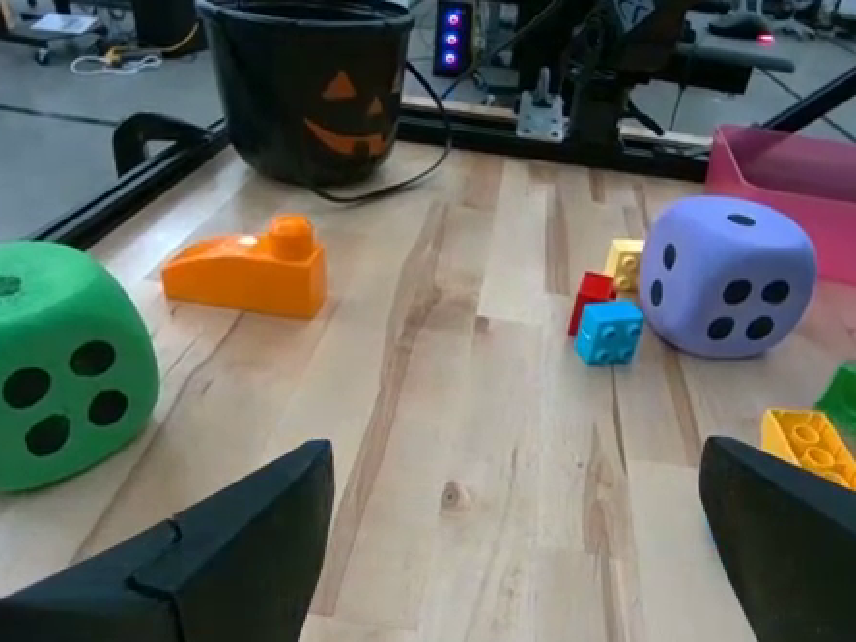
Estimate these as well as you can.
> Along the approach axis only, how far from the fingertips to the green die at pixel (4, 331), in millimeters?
118
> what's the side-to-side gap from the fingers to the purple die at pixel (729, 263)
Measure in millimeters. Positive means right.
138
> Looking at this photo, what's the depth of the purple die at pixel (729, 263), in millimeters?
356
